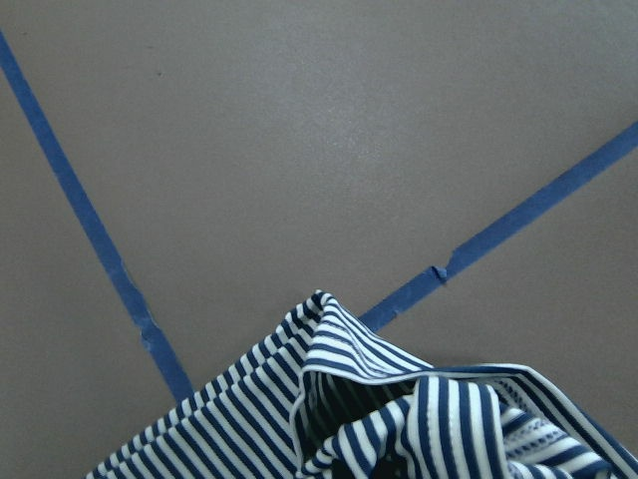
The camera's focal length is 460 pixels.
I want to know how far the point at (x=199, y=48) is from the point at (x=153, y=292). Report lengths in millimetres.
Somewhere around 147 millimetres.

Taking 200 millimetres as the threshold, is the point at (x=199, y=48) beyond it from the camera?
Yes

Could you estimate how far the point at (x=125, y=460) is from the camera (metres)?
I'd estimate 0.196 metres.

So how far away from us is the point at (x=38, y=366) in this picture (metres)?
It's about 0.222 metres away.

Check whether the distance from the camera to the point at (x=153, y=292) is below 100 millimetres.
No

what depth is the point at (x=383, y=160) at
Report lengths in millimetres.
It's 235 millimetres away.

